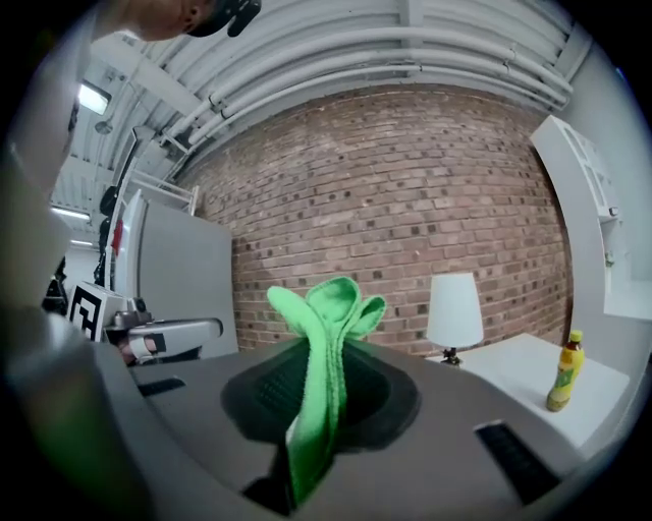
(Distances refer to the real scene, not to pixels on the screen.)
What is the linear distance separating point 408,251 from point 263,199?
87.1 centimetres

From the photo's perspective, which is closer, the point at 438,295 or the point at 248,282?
the point at 438,295

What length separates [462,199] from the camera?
1.964 feet

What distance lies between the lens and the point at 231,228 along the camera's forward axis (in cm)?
94.0

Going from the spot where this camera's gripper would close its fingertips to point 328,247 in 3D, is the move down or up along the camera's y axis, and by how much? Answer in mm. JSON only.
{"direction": "up", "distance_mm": 115}

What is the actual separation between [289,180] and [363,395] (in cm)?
99.0

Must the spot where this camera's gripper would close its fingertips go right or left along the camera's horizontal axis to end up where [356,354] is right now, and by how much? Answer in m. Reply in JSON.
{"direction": "right", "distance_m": 0.024}

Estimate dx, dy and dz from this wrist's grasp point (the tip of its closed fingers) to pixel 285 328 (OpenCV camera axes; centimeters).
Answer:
(-21.9, 31.1, 66.5)

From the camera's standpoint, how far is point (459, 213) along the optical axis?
1.964ft

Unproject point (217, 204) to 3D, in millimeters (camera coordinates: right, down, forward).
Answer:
(-864, -443, 1016)

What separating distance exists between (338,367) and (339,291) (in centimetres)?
6.0

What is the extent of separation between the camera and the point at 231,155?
1.06 m

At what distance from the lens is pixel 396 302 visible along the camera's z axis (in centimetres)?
64.3

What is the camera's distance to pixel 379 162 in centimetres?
72.2

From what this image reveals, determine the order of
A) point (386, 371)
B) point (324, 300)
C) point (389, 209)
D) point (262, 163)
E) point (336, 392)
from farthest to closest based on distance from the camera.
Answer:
point (262, 163), point (389, 209), point (324, 300), point (336, 392), point (386, 371)

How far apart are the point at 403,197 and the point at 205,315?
3.708 ft

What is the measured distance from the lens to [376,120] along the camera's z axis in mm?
752

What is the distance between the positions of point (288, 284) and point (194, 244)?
0.52 metres

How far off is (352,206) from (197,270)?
32.50 inches

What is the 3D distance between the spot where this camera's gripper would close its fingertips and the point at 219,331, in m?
0.14

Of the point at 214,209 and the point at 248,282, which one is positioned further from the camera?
the point at 214,209

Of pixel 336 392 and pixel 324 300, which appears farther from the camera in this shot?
pixel 324 300

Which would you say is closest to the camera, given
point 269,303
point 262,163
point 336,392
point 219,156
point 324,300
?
point 336,392

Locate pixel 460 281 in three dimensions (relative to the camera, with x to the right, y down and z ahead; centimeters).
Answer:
(33.6, 5.3, 31.7)

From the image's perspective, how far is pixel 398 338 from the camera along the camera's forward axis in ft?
2.05

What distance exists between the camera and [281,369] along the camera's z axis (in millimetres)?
66

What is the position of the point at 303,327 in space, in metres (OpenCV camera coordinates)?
(-0.019, 0.050, 0.110)
